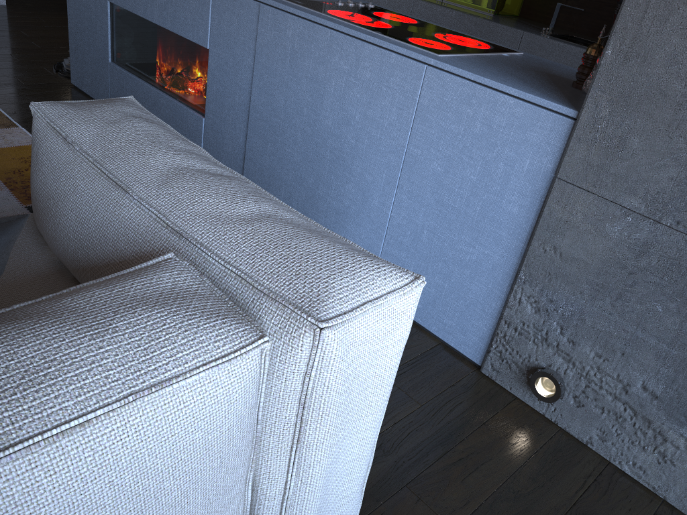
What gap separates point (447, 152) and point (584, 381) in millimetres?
752

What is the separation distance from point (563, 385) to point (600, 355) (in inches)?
5.6

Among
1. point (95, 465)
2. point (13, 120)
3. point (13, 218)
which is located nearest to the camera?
point (95, 465)

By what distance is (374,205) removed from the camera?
203 cm

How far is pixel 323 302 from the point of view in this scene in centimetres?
89

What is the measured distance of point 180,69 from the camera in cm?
269

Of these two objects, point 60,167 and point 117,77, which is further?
point 117,77

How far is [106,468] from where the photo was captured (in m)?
0.68

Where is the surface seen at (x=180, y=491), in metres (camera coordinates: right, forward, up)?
(-0.22, 0.79, -0.30)

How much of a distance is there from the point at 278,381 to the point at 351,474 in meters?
0.34

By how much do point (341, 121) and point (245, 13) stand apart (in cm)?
62

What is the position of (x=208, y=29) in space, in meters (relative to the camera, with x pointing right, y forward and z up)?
(-0.55, 2.44, 0.95)

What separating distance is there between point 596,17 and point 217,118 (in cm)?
305

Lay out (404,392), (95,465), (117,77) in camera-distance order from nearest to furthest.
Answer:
(95,465) < (404,392) < (117,77)

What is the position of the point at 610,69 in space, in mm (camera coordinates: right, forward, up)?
(619, 1376, 444)

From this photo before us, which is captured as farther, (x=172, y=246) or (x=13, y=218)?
(x=172, y=246)

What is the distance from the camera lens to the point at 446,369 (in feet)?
6.09

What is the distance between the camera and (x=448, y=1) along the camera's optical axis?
4.57 meters

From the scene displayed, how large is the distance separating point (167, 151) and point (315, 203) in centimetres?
101

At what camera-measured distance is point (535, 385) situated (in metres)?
1.71

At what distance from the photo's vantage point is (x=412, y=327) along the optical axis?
2019mm

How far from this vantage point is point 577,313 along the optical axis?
1.59 meters

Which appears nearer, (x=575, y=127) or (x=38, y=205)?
(x=38, y=205)
